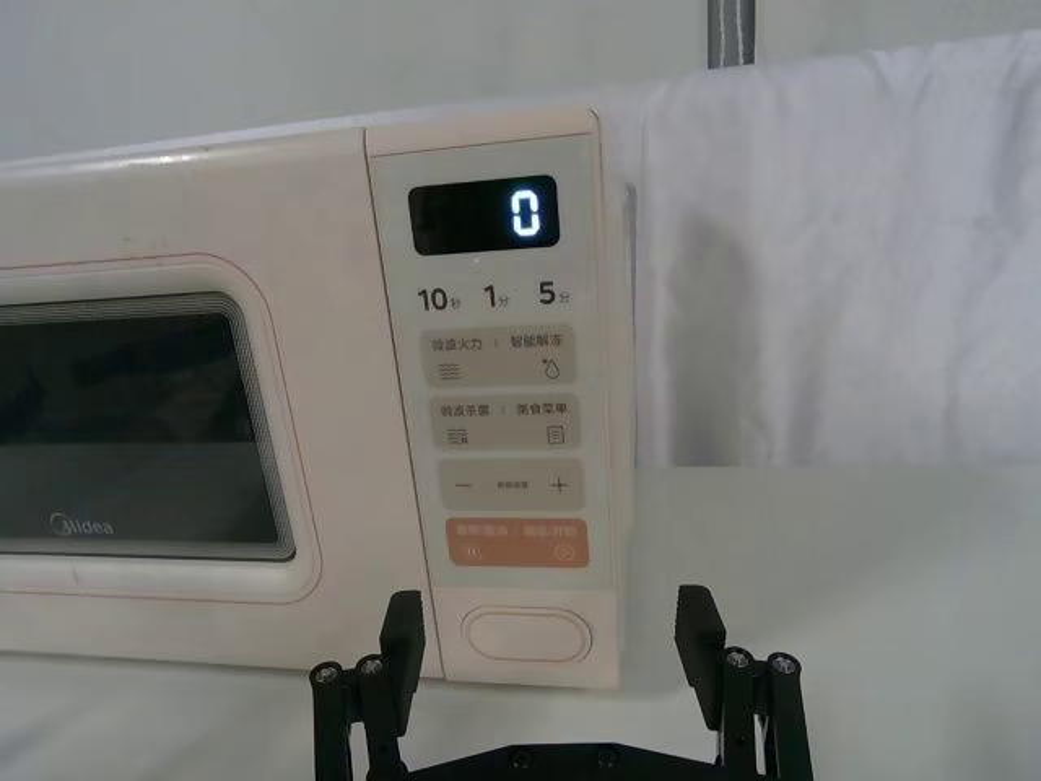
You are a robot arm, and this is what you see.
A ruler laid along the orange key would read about 5.8 centimetres.
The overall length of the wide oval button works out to 5.5 centimetres.
